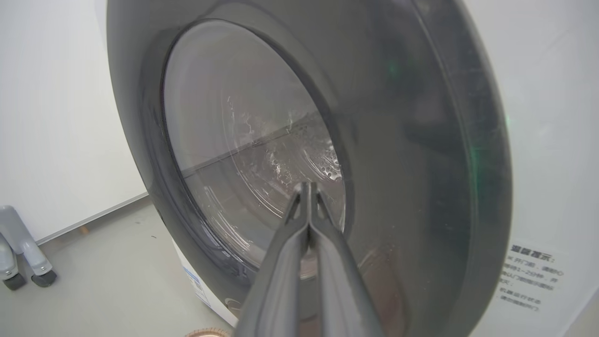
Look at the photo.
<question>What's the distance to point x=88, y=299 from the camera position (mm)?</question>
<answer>Somewhere near 603 millimetres.</answer>
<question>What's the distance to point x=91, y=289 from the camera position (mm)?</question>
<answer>Somewhere near 641 millimetres.</answer>
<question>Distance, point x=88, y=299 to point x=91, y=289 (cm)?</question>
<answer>It comes to 4.6 centimetres.</answer>
